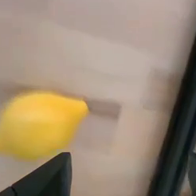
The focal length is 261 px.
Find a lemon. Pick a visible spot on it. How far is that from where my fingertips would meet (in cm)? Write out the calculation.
Where the fingertips would meet: pixel (138, 164), depth: about 10.9 cm
Lemon: pixel (36, 124), depth: about 15.4 cm
Ahead = object depth - fingertip depth = 15.4 - 10.9 = 4.5 cm
Right of the fingertips: about -5.6 cm
Down from the fingertips: about -1.6 cm
Distance = sqrt(ahead^2 + right^2 + down^2) = sqrt(4.5^2 + (-5.6)^2 + (-1.6)^2) = 7.4 cm
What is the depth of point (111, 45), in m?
0.19
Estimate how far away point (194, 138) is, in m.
0.22
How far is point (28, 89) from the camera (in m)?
0.18
